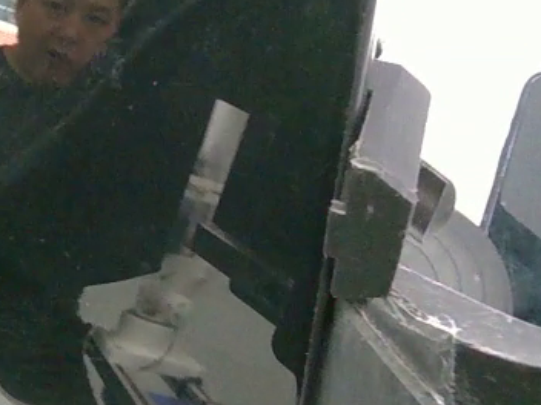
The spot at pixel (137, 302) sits 11.6 centimeters from the camera.
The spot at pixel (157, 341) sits 11.8 centimeters from the camera.
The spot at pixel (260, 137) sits 9.7 centimeters from the camera.
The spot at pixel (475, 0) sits 41.4 centimeters from the camera.
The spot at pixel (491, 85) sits 39.3 centimeters from the camera.
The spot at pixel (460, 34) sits 40.6 centimeters from the camera.
